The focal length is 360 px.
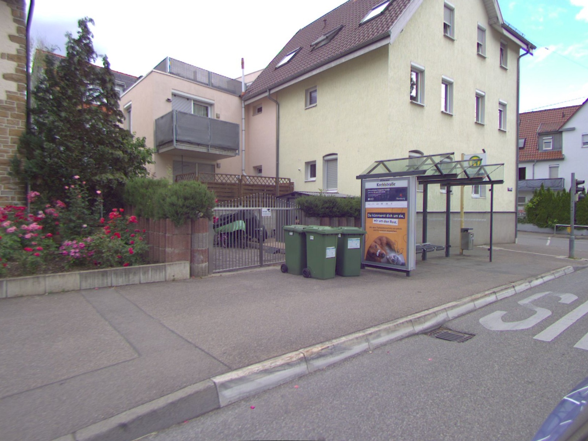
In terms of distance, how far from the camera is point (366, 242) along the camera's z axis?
8.96m

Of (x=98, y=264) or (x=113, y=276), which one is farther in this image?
(x=98, y=264)

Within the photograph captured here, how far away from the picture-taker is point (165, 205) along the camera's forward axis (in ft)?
24.0

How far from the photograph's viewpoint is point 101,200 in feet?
31.7

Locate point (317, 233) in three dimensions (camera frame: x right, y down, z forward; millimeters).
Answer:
(492, 265, 7668)

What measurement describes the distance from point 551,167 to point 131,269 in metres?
42.6

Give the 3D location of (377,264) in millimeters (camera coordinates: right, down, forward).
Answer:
(1995, 1018, 8834)

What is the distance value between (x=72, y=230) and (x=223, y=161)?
10.8m

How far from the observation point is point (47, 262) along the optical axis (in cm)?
698

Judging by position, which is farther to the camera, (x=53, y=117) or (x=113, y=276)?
(x=53, y=117)

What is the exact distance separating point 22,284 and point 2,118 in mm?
5997

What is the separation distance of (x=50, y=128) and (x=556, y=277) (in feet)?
44.1

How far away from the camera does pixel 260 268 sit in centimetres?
850

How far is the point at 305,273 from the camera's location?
787cm

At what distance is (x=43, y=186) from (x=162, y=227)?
504 centimetres

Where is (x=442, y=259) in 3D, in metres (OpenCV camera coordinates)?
(4.39, 1.12, 10.96)

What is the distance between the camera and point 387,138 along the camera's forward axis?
1250cm

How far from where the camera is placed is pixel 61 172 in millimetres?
9073

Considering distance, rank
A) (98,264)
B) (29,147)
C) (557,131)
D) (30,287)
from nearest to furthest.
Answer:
(30,287)
(98,264)
(29,147)
(557,131)

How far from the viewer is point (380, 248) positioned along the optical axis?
8.70m

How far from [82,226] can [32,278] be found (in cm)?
407

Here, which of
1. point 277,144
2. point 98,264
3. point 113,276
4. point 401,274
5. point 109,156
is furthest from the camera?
point 277,144

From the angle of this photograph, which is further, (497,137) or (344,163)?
(497,137)
